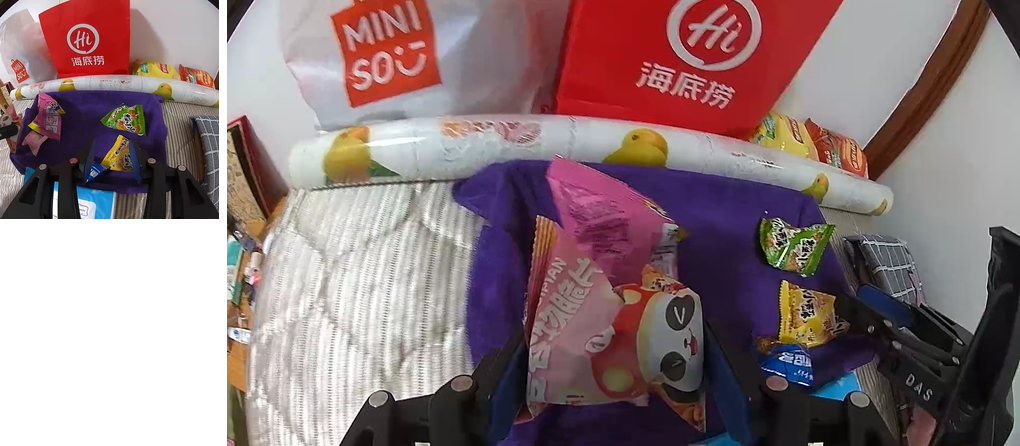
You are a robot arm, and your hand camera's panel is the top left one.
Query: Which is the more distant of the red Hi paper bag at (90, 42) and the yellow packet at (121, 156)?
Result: the red Hi paper bag
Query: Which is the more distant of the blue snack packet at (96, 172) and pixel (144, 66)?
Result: pixel (144, 66)
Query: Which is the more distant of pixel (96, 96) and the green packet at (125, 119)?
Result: pixel (96, 96)
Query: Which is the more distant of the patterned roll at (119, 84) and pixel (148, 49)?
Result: pixel (148, 49)
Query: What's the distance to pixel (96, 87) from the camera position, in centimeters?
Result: roughly 24.6 cm
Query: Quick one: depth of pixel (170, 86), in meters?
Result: roughly 0.219 m
